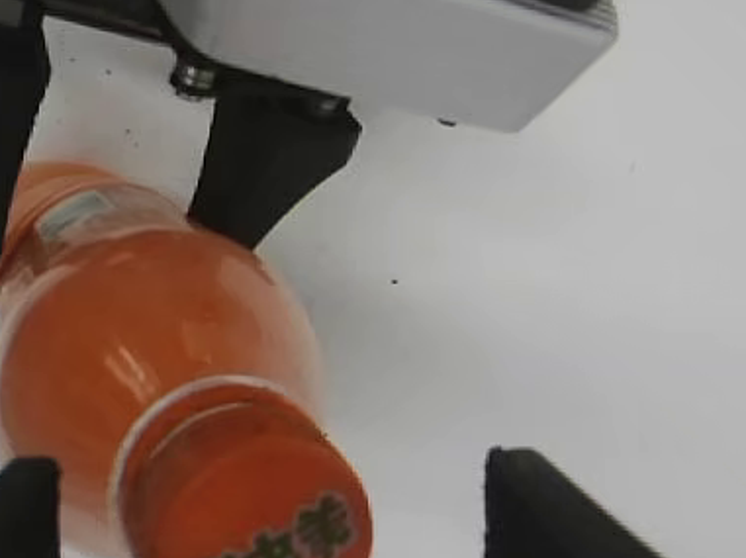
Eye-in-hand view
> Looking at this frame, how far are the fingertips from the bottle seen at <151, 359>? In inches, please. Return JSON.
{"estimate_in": 1.6}
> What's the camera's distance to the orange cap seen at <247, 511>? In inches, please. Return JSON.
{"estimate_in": 4.5}
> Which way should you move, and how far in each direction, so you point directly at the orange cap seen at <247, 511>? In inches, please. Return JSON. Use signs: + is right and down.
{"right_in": -0.1, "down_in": -0.2}
